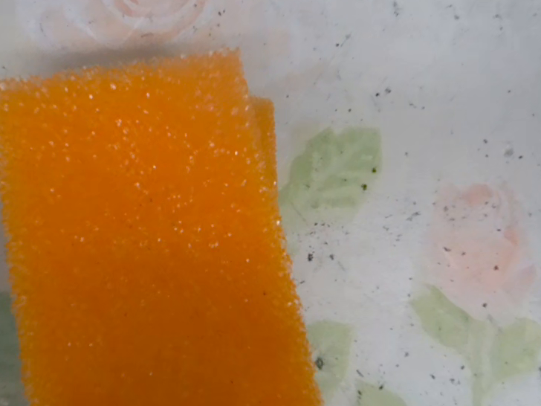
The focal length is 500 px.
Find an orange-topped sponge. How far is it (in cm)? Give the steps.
Position in the image: (171, 390)
Edges: (21, 341), (294, 290)
Apparent size = √((294 − 21)² + (341 − 290)²) = 278 px
Real size ≈ 6.6 cm
Depth = focal length × real size ÷ apparent size = 500 × 6.6 ÷ 278 = 11.9 cm
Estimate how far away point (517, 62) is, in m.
0.212
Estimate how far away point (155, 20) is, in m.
0.187
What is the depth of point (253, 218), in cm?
13.1
